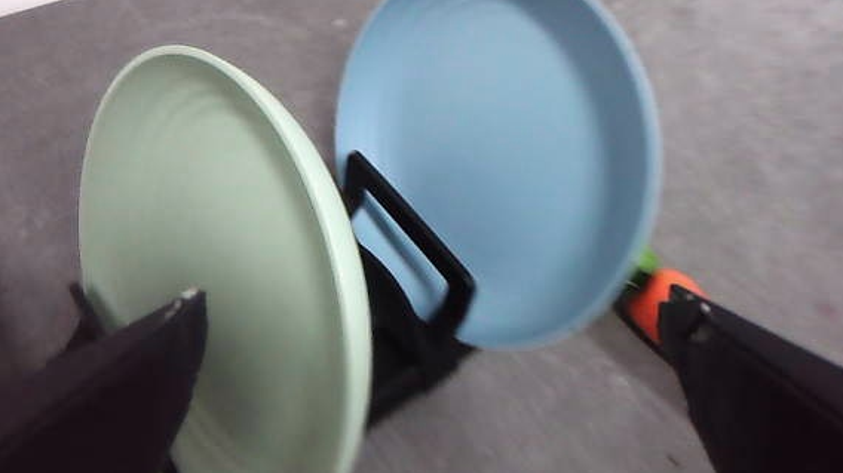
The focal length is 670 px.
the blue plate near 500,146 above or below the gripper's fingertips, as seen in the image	Above.
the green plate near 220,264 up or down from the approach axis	Down.
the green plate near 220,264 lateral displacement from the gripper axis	Left by 9.5 cm.
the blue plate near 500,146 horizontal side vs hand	Right.
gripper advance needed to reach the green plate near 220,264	14.8 cm.
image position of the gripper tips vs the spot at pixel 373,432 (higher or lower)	Higher.
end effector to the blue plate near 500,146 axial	22.9 cm.
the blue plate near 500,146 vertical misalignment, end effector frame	Down by 4.0 cm.
